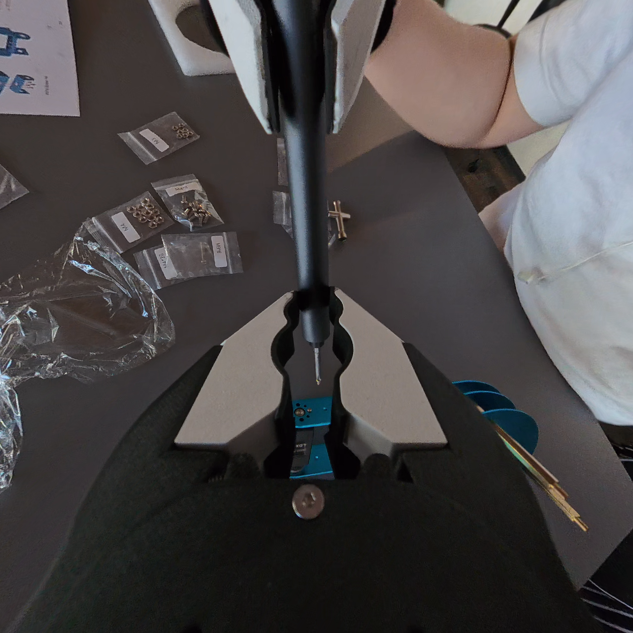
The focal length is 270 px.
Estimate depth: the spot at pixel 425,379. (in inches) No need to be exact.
Roughly 3 in
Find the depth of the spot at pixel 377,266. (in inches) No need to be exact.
Roughly 11 in
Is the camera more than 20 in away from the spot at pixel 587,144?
No
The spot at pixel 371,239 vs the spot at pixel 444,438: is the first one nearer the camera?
No
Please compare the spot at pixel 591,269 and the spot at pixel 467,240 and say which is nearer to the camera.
The spot at pixel 591,269
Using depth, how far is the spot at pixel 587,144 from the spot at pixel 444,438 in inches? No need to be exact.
Roughly 13 in
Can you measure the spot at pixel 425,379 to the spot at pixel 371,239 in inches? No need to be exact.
Roughly 10 in
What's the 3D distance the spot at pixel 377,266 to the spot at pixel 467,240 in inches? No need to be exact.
Roughly 5 in
